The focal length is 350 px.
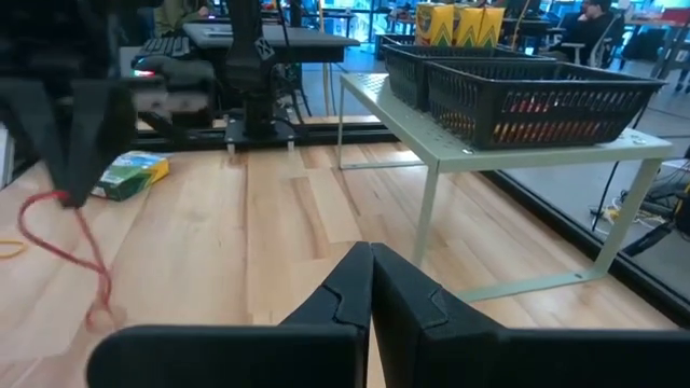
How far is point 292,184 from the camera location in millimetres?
532

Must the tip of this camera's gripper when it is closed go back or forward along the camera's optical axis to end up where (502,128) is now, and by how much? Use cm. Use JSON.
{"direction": "forward", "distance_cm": 14.8}

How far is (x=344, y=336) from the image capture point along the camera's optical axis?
0.04m

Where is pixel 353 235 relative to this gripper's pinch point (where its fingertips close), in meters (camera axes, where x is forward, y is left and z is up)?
(0.317, -0.003, -0.028)

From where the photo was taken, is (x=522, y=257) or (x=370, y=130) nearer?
(x=522, y=257)

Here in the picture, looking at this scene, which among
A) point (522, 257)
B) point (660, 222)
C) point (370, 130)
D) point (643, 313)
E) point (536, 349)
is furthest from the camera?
point (660, 222)

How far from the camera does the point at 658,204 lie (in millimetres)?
2266

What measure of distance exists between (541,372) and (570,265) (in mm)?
434

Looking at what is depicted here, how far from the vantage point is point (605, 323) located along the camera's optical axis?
0.32 meters

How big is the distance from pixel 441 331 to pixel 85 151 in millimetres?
236

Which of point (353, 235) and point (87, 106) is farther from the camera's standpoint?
point (353, 235)

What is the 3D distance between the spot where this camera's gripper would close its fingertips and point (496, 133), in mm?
194

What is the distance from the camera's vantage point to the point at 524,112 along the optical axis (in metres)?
0.25

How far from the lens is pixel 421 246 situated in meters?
0.30

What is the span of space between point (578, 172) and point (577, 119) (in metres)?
3.02

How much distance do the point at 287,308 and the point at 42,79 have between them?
246 millimetres

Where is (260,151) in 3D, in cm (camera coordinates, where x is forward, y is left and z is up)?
(64.0, 14.9, 8.3)

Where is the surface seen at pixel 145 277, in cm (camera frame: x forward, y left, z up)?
(34.7, 19.7, -8.1)

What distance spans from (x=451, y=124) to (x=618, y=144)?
142 millimetres

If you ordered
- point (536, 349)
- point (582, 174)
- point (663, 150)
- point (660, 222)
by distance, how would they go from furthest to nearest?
1. point (582, 174)
2. point (660, 222)
3. point (663, 150)
4. point (536, 349)

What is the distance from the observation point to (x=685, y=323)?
31.6 centimetres

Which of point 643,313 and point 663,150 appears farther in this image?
point 643,313

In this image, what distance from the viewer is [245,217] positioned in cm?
45.0

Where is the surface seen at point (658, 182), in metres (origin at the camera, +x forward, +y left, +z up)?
(2.483, -2.276, 0.103)

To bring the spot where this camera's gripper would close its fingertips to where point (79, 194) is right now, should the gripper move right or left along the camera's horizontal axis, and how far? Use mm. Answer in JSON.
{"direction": "left", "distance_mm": 164}

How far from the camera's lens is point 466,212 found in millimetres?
484

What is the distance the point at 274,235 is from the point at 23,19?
284 millimetres
